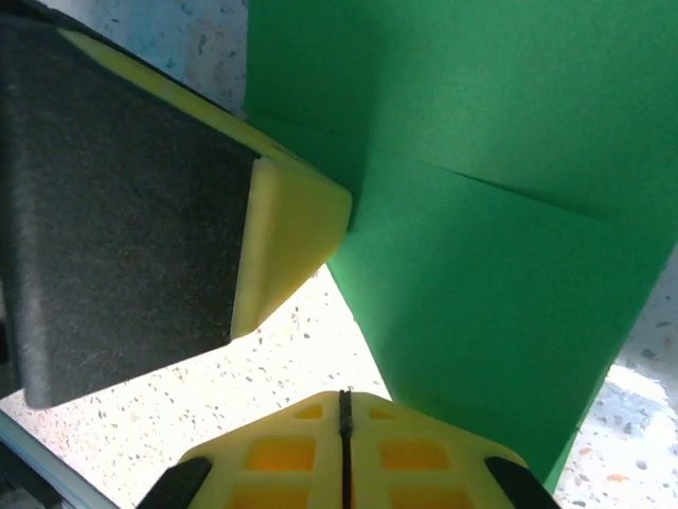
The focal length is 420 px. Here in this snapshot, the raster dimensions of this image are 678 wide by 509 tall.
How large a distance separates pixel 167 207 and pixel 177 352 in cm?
2.7

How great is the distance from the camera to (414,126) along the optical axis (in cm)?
9.0

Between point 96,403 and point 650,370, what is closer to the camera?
point 650,370

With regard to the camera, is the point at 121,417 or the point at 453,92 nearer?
the point at 453,92

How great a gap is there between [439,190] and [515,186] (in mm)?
16

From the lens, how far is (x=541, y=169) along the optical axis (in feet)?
0.26

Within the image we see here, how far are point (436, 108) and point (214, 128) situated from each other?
0.05 metres

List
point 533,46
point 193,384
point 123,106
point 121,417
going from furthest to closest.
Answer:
point 121,417 > point 193,384 > point 533,46 > point 123,106

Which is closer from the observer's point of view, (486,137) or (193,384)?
(486,137)

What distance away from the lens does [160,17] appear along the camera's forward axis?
11.3 cm

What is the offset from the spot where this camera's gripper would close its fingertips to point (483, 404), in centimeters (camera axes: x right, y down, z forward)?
(3.4, 0.1, 0.9)

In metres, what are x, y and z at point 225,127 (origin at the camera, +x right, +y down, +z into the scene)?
(-0.019, -0.022, 0.069)

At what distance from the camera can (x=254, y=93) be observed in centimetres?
10.6

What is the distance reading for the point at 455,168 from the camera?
0.09m

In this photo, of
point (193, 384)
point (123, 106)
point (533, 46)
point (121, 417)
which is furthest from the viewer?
point (121, 417)

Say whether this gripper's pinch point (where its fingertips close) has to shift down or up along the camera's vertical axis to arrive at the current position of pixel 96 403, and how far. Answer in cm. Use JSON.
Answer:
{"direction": "down", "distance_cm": 3.9}

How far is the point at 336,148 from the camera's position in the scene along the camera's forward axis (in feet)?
0.33

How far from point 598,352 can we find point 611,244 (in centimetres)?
2.4

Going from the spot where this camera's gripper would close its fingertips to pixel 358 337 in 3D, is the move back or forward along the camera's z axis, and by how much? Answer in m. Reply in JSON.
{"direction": "forward", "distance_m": 0.023}

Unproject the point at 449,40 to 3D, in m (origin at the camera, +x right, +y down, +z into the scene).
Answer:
(0.022, -0.043, 0.081)

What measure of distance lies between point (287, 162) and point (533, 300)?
59 mm

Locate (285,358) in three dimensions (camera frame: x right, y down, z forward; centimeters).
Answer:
(-1.8, 3.2, 13.2)

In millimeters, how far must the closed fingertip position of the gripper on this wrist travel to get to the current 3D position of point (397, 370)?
24

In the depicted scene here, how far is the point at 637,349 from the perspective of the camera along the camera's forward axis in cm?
8.3

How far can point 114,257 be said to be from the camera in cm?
6.1

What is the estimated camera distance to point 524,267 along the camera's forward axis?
8.8 centimetres
